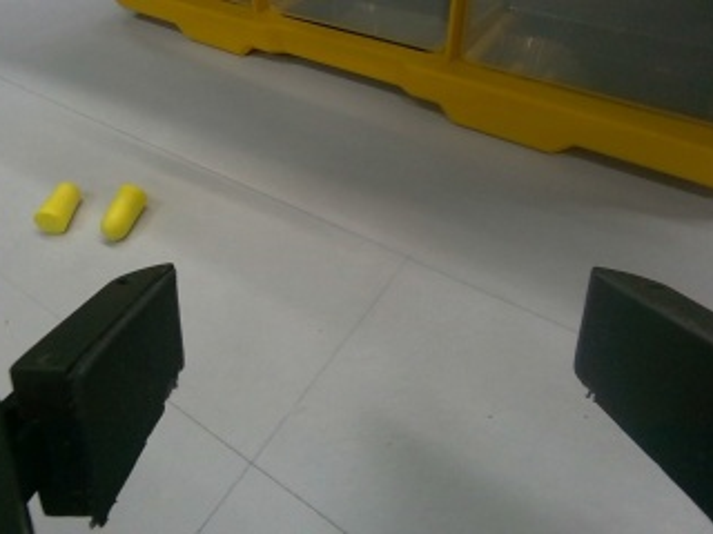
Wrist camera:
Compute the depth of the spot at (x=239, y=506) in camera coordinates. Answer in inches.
5.2 in

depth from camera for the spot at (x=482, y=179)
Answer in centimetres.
21.7 cm

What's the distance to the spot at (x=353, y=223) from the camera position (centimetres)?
20.2 cm

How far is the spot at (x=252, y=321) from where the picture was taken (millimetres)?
171 mm

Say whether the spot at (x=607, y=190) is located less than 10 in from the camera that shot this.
Yep

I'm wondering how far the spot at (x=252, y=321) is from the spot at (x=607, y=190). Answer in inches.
6.2 in

